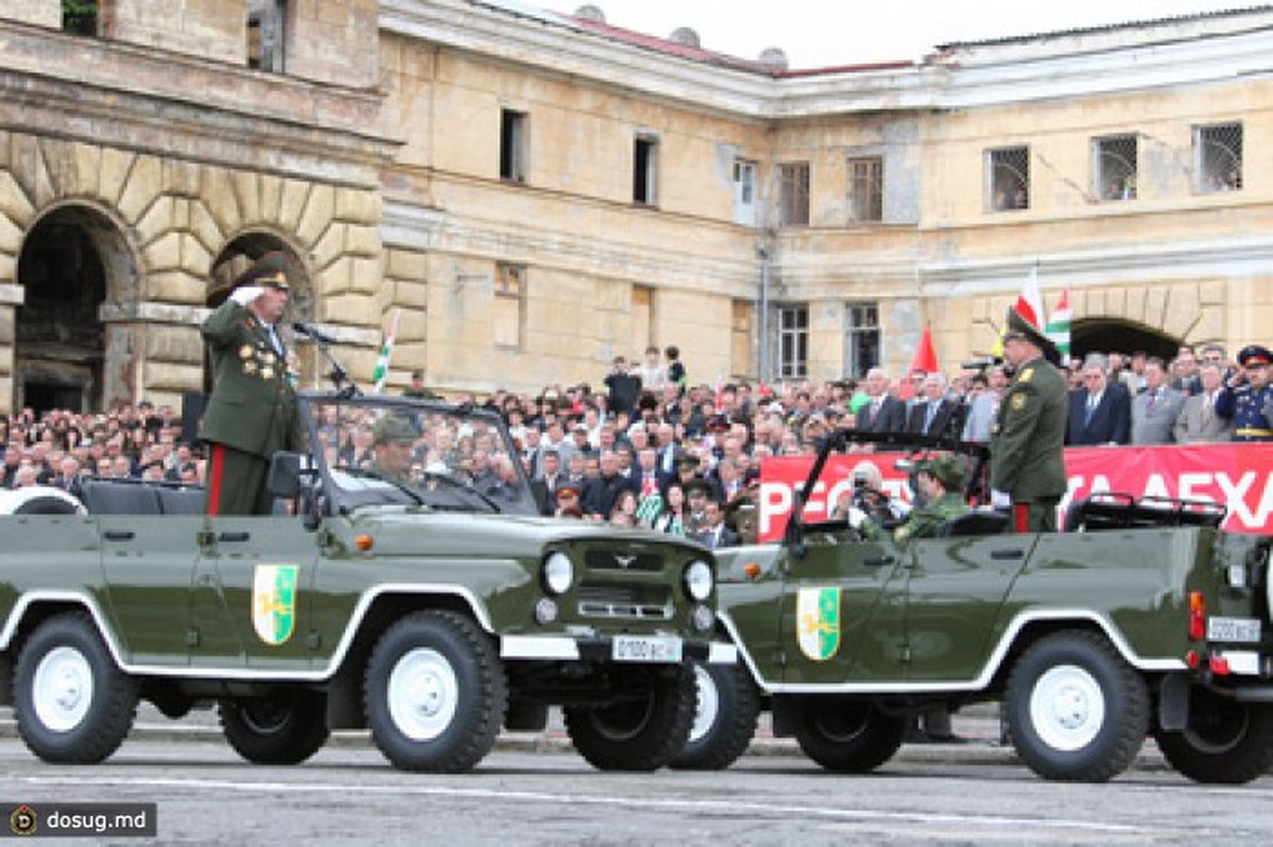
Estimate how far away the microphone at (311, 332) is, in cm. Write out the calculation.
Edges: (292, 322), (336, 344)
Real span parallel to the image plane ≈ 28.2 cm
Span in the image = sqrt((336 - 292)^2 + (344 - 322)^2) = 49 px
Focal length ≈ 2940 px
Distance from the camera = focal length * real span / span in the image = 2940 * 28.2 / 49 = 1692.0 cm
